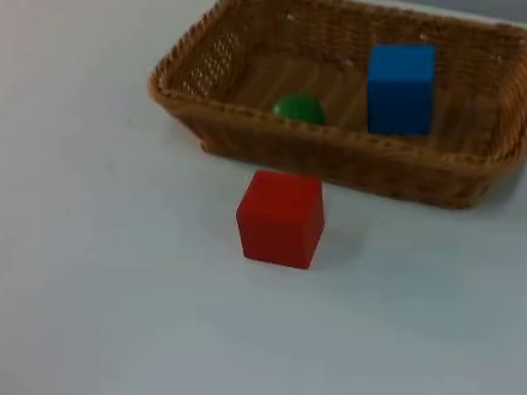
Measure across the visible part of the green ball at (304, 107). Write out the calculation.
Real size ≈ 3.6 cm
Opposite edges: (277, 101), (322, 112)
Size in pixels = √((322 − 277)² + (112 − 101)²) = 46 px
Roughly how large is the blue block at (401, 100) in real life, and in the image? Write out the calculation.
Real size ≈ 6.8 cm
Opposite edges: (401, 44), (401, 133)
Size in pixels = 133 − 44 = 89 px
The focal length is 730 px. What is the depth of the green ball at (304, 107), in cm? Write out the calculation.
Depth = focal length × real size ÷ size in pixels = 730 × 3.6 ÷ 46 = 57.1 cm
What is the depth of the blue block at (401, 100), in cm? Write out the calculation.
Depth = focal length × real size ÷ size in pixels = 730 × 6.8 ÷ 89 = 55.8 cm
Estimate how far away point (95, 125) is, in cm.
64.7
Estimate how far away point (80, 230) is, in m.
0.562
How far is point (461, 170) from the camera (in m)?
0.492
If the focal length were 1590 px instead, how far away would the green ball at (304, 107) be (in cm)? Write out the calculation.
Depth = focal length × real size ÷ size in pixels = 1590 × 3.6 ÷ 46 = 124.4 cm
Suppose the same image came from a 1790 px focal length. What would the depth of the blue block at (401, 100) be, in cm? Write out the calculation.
Depth = focal length × real size ÷ size in pixels = 1790 × 6.8 ÷ 89 = 136.8 cm
